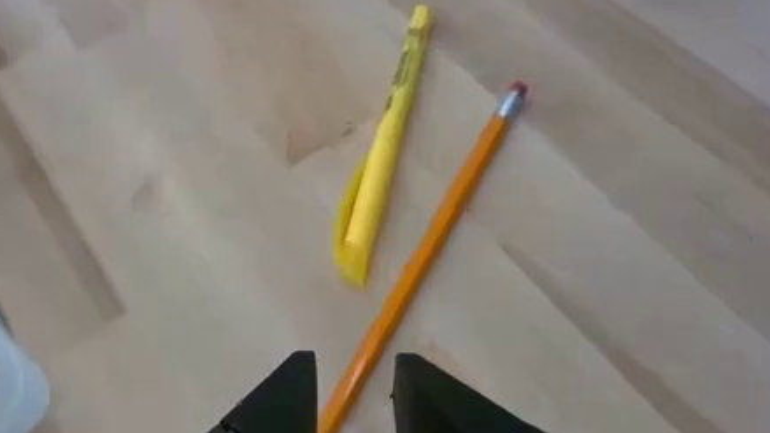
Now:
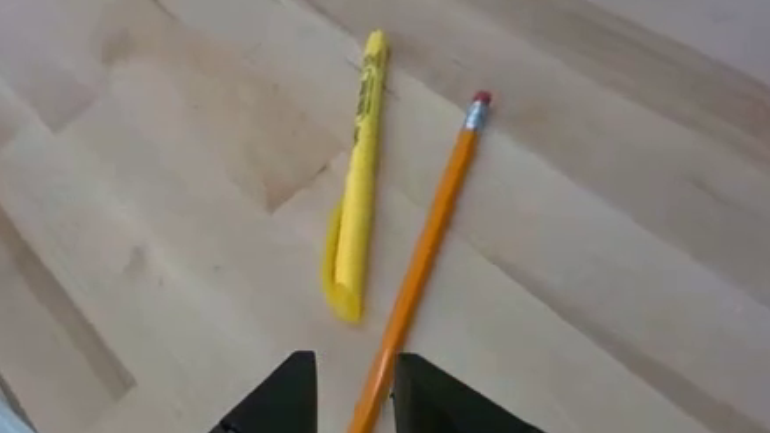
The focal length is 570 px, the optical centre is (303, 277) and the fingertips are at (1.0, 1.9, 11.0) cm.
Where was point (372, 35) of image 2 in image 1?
[418, 9]
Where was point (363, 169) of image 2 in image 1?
[390, 138]
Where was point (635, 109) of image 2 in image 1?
[662, 125]
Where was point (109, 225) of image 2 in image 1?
[121, 151]
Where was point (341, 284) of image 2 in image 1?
[351, 246]
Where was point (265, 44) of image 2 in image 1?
out of view
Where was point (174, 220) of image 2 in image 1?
[190, 157]
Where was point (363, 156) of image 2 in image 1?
[392, 126]
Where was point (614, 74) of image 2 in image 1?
[648, 87]
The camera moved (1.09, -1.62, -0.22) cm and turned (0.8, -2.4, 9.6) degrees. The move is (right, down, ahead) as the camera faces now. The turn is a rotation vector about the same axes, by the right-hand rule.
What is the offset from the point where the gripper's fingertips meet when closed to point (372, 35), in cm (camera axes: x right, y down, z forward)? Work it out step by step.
Same point in image 1: (418, 9)
Lens distortion: small
With the camera's turn undone = (418, 9) rotated by (-0.8, 2.4, -9.6) degrees = (396, -1)
Shift in y = -1 − 35 = -36 px
Pixels from centre = -1 − 277 = -278 px
Depth = (focal length × move down − pixels from centre × move ahead) / shift = (570 × (-1.62) − (-278) × (-0.22)) / (-36) = (-923.4 − 61.16) / (-36) = -984.56 / (-36) = 27.3 cm
Right of the camera = (x − centre x) × depth / focal length = (372 − 303) × 27.3 / 570 = 3.3 cm
Down from the camera = (y − centre y) × depth / focal length = (35 − 277) × 27.3 / 570 = -11.6 cm
Offset = (right, down, depth) − fingertips = (3.3, -11.6, 27.3) − (1.0, 1.9, 11.0) = (2.3, -13.5, 16.3) cm
Between the fingers? no
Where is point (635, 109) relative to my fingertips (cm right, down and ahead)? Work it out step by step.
Same point in image 1: (662, 125)
Lens distortion: small
With the camera's turn undone = (662, 125) rotated by (-0.8, 2.4, -9.6) degrees = (664, 69)
Shift in y = 69 − 109 = -40 px
Pixels from centre = 69 − 277 = -208 px
Depth = (focal length × move down − pixels from centre × move ahead) / shift = (570 × (-1.62) − (-208) × (-0.22)) / (-40) = (-923.4 − 45.76) / (-40) = -969.16 / (-40) = 24.2 cm
Right of the camera ≈ 14.3 cm
Down from the camera ≈ -7.2 cm
Offset = (right, down, depth) − fingertips = (14.3, -7.2, 24.2) − (1.0, 1.9, 11.0) = (13.3, -9.1, 13.2) cm
Between the fingers? no
